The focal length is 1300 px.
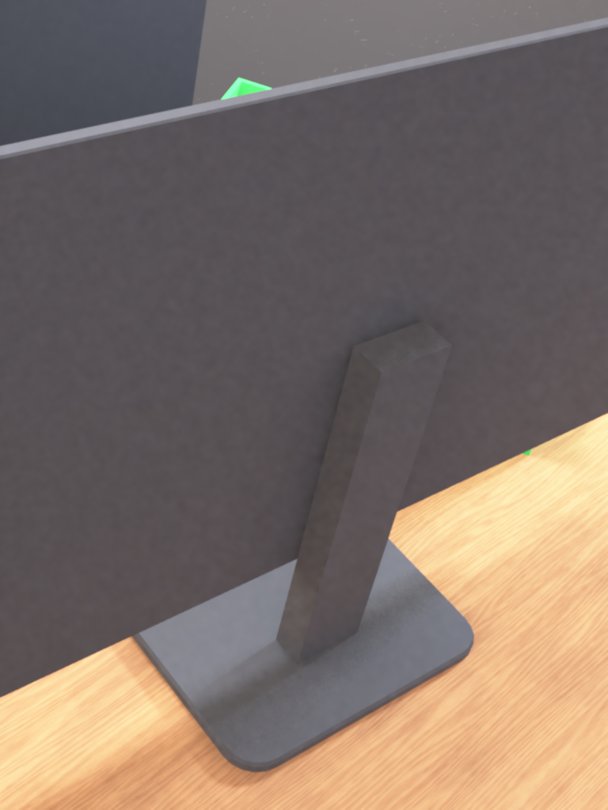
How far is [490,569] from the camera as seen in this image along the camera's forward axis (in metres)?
1.02

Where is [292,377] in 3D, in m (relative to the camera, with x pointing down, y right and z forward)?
(-0.015, -0.006, 0.724)

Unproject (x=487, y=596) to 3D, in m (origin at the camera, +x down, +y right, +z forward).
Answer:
(0.146, 0.140, 0.997)

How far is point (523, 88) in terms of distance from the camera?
0.69 metres

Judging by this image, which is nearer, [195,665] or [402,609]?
[195,665]

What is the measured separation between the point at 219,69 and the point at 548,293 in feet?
7.01

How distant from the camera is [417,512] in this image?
105.1 centimetres

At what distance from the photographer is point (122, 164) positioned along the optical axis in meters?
0.54

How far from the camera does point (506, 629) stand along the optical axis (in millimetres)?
976

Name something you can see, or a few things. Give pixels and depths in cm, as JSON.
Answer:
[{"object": "monitor", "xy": [290, 369], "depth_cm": 71.8}]

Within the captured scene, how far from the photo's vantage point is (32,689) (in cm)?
86.3

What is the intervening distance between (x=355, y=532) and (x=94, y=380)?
0.874 feet

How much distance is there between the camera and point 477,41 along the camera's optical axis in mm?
3192

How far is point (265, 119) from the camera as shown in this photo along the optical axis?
58.1cm

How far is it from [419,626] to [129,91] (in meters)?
1.06

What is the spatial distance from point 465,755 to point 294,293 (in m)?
0.38

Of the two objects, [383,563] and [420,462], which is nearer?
[420,462]

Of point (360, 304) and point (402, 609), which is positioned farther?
point (402, 609)
